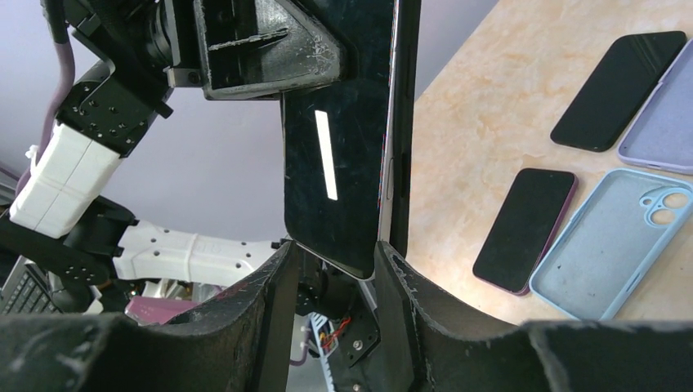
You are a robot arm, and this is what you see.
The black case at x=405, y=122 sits 5.8 cm from the gripper's fingertips.
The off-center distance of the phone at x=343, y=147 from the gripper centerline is 0.3 cm right.
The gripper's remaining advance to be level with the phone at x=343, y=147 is 3.5 cm.
